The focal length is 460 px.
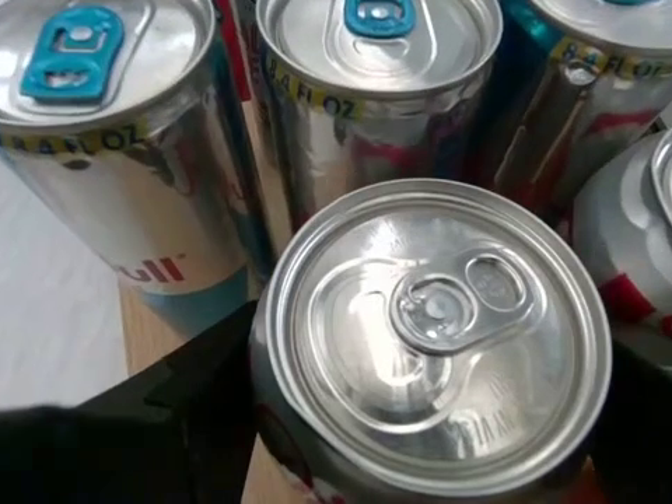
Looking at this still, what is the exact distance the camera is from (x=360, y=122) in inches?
3.59

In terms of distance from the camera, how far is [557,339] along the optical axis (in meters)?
0.071

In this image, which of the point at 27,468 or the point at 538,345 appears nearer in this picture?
the point at 27,468

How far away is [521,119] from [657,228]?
0.045m

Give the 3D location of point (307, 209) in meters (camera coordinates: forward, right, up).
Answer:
(0.128, -0.008, 0.012)

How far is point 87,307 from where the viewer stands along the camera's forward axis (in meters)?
0.256

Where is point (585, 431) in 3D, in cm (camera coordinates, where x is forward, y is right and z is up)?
(6.3, 3.6, -2.6)

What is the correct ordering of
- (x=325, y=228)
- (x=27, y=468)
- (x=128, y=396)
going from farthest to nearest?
(x=325, y=228), (x=128, y=396), (x=27, y=468)

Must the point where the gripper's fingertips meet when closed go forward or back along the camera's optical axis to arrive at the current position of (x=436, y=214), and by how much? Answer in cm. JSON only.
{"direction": "back", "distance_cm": 2.1}

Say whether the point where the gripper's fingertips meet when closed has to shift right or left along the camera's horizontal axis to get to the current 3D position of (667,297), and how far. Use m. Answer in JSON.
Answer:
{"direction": "right", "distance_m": 0.047}

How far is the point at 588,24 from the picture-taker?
3.81 inches

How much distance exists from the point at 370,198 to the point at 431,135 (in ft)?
0.068

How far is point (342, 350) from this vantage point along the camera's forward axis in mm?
75

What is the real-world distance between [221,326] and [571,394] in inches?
2.47

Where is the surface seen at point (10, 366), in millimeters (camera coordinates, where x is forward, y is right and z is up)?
(240, -165, -58)

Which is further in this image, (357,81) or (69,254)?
(69,254)

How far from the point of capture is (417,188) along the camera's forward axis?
89 mm

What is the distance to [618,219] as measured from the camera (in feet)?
0.306

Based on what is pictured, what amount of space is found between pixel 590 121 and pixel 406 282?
0.068 meters

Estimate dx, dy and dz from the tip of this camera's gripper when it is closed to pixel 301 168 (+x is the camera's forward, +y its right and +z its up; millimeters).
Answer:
(5, -26, 39)

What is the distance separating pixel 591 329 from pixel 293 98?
0.232 ft

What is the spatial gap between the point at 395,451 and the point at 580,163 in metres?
0.094

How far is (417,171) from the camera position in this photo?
0.104 meters

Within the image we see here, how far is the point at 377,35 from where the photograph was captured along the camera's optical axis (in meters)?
0.093

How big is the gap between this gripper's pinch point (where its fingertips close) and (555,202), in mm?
64

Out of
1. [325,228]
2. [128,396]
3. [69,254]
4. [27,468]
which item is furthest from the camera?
[69,254]

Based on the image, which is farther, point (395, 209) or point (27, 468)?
point (395, 209)
